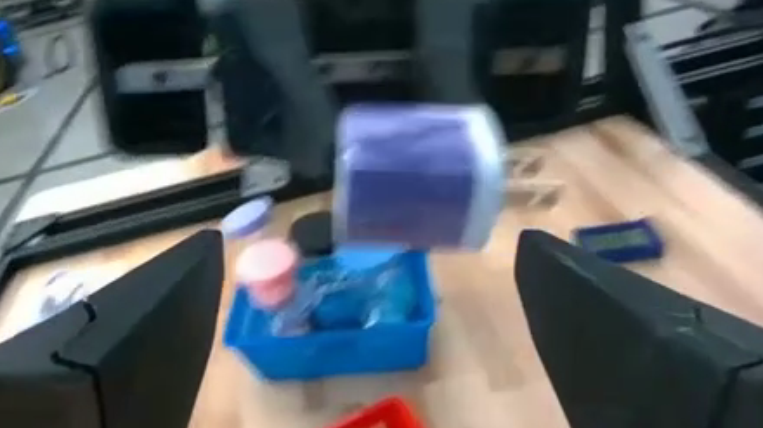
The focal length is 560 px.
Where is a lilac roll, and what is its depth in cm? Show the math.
Location: (418, 175)
Opposite edges: (335, 175), (505, 175)
Span in pixels = 505 − 335 = 170 px
True span ≈ 3.6 cm
Distance from the camera = focal length × true span ÷ span in pixels = 560 × 3.6 ÷ 170 = 11.9 cm
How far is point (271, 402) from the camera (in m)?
0.409
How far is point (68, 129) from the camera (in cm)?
323.0
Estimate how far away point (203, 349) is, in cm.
9.4
